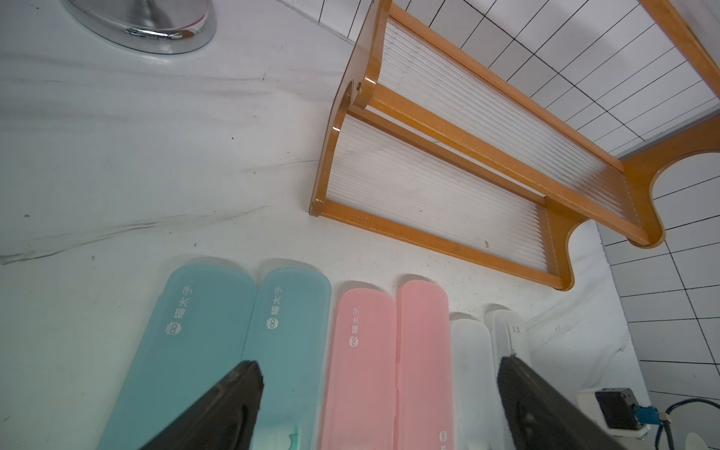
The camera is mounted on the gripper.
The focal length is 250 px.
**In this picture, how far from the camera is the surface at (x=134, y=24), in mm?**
Looking through the camera, the surface at (x=134, y=24) is about 279 mm away.

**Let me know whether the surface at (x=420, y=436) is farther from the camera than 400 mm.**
no

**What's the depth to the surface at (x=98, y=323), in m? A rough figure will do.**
The camera sees the surface at (x=98, y=323) at a depth of 0.20 m.

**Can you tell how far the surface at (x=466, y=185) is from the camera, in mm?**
The estimated depth of the surface at (x=466, y=185) from the camera is 466 mm.

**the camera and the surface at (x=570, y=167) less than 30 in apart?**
yes

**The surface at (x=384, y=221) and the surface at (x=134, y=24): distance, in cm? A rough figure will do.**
The estimated distance from the surface at (x=134, y=24) to the surface at (x=384, y=221) is 35 cm.

